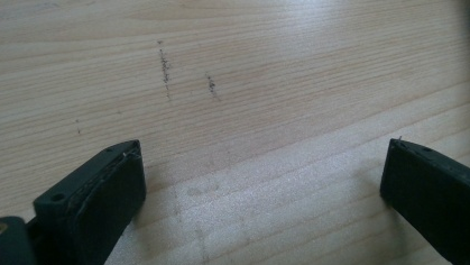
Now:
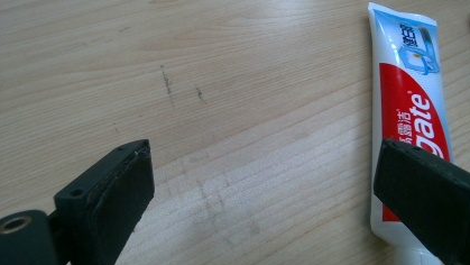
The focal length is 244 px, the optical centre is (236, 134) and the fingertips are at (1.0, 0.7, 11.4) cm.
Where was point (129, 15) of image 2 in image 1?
out of view
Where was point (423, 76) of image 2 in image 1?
out of view
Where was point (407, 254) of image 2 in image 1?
out of view
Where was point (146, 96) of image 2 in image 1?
[131, 82]
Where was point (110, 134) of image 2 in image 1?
[69, 137]
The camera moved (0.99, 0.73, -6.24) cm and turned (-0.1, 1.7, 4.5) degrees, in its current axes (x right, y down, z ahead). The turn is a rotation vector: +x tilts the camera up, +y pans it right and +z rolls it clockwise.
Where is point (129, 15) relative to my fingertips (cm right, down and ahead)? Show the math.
Match in image 1: out of view, so can't triangulate
Depth ≈ 22.1 cm
Right of the camera ≈ -9.8 cm
Down from the camera ≈ -10.9 cm
Offset = (right, down, depth) - fingertips = (-9.8, -10.9, 22.1) - (1.0, 0.7, 11.4) = (-10.8, -11.6, 10.7) cm
Between the fingers? no
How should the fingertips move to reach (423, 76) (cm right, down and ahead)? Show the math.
Match in image 1: out of view, so can't triangulate
Depth ≈ 15.0 cm
Right of the camera = (x - centre x) · depth / focal length = (423 - 236) · 15.0 / 244 = 11.5 cm
Down from the camera = (y - centre y) · depth / focal length = (76 - 134) · 15.0 / 244 = -3.6 cm
Offset = (right, down, depth) - fingertips = (11.5, -3.6, 15.0) - (1.0, 0.7, 11.4) = (10.5, -4.3, 3.6) cm
Between the fingers? no
